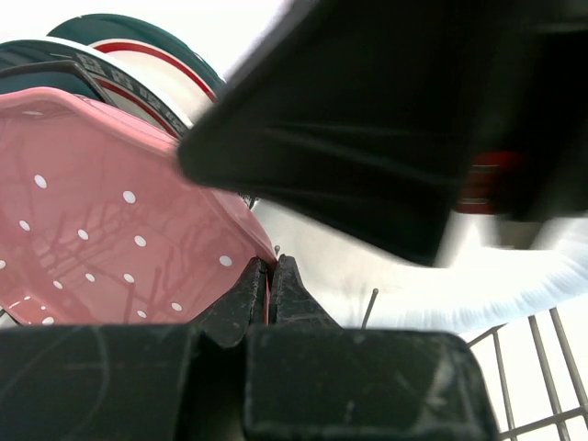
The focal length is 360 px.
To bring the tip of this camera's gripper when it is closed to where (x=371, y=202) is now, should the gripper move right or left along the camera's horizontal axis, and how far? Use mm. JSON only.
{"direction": "right", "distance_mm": 26}

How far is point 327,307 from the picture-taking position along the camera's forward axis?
30.8 centimetres

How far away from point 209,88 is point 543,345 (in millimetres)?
493

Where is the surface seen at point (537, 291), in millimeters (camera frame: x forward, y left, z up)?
(276, -194, -52)

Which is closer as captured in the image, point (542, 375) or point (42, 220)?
point (42, 220)

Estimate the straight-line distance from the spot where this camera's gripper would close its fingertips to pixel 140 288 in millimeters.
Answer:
93

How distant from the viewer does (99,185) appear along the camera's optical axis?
168 millimetres

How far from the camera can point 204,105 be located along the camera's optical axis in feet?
0.854

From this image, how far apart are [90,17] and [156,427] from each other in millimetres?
278

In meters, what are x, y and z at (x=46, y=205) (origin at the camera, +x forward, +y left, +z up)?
(0.188, 0.127, 0.010)

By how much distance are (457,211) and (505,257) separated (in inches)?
9.64

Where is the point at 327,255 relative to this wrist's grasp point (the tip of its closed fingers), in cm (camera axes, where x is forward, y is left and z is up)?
(14.8, -3.9, -0.9)

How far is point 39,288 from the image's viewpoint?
9.15 inches

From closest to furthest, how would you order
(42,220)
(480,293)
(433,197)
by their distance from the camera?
(433,197), (42,220), (480,293)

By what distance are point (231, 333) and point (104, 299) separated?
0.579 ft

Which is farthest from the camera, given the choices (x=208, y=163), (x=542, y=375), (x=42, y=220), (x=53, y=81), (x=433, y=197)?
(x=542, y=375)

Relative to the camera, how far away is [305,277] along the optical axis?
0.303 m

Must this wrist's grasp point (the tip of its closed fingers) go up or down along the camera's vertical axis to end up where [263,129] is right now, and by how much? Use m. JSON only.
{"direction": "up", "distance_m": 0.040}

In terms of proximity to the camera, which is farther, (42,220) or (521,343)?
(521,343)

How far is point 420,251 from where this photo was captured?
0.276 ft

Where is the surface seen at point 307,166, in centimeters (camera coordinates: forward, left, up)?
(9.1, -0.5, 1.4)

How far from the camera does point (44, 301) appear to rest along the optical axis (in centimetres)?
23.9

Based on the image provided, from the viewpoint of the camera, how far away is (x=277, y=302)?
0.093 metres

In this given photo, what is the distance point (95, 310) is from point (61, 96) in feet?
0.452

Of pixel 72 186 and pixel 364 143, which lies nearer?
pixel 364 143

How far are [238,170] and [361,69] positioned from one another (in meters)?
0.043

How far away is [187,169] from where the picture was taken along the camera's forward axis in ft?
0.353
